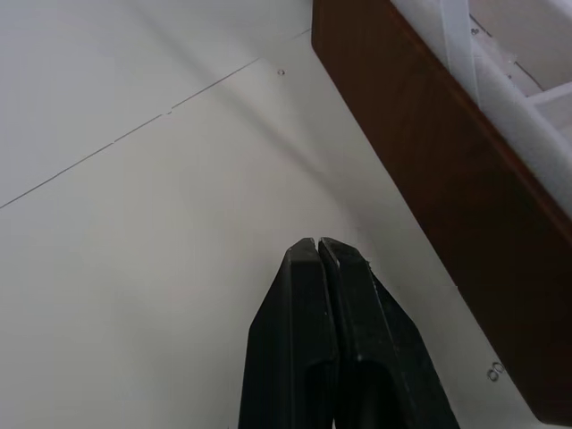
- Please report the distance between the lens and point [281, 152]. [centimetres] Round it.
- 15 cm.
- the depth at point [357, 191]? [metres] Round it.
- 0.14 m or so.
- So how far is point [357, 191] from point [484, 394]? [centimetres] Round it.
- 8 cm
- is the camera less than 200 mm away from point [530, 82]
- Yes.
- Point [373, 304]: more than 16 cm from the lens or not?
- No.
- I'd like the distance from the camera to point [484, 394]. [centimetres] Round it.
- 11 cm or so.
